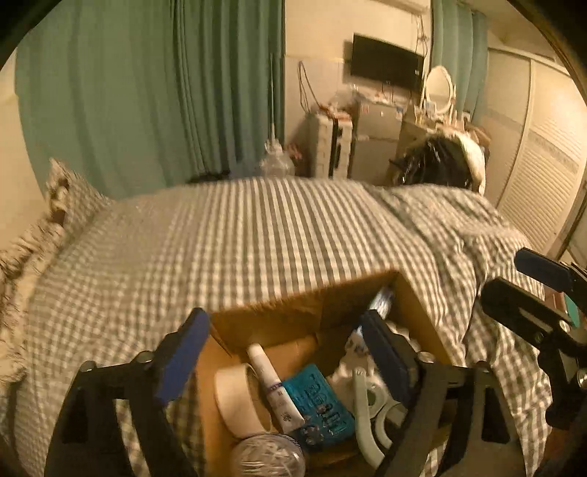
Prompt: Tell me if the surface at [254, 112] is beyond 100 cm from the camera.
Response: Yes

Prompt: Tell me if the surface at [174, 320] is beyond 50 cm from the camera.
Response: No

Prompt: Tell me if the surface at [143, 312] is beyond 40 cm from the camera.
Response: No

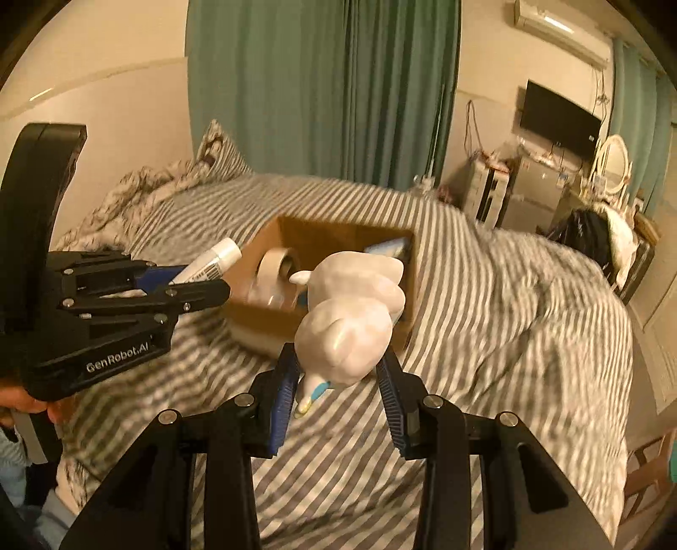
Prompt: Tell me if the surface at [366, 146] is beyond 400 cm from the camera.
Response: No

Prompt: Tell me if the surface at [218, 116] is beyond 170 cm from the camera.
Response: No

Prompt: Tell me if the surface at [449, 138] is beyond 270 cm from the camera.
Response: No

